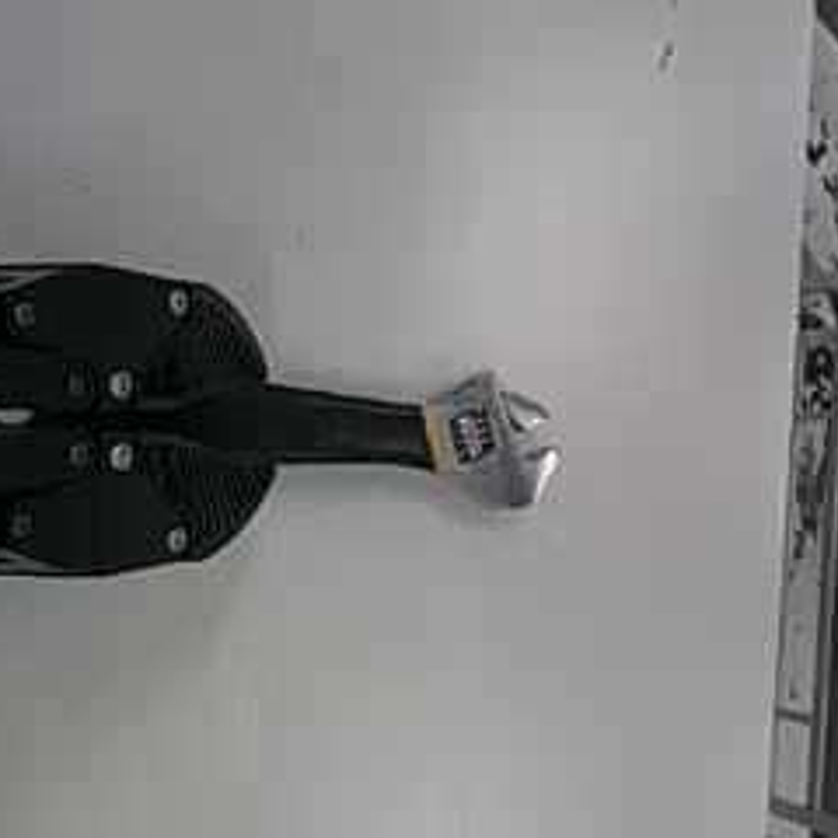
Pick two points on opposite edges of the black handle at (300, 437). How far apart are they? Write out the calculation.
Real size ≈ 2.0 cm
Endpoints: (297, 462), (307, 392)
Size in the image = sqrt((307 - 297)^2 + (462 - 392)^2) = 71 px
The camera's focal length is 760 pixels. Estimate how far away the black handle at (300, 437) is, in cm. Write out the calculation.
Depth = focal length * real size / size in the image = 760 * 2.0 / 71 = 21.4 cm
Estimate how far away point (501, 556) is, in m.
0.286
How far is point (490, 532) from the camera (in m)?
0.284
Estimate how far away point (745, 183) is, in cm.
41.7
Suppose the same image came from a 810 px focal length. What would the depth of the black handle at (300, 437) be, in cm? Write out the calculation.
Depth = focal length * real size / size in the image = 810 * 2.0 / 71 = 22.8 cm
